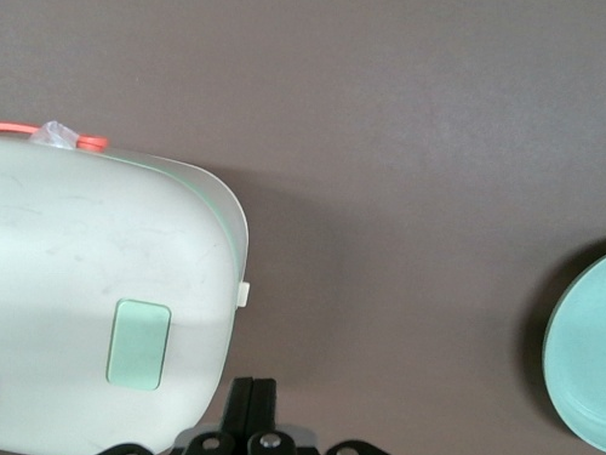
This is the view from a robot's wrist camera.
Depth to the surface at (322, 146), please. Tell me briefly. 38.6 cm.
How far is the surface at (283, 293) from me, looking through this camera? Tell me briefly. 40.4 cm from the camera.
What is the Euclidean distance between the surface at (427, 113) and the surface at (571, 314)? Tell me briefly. Just about 20.9 cm.
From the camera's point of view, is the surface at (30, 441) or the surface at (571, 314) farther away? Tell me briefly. I think the surface at (571, 314).
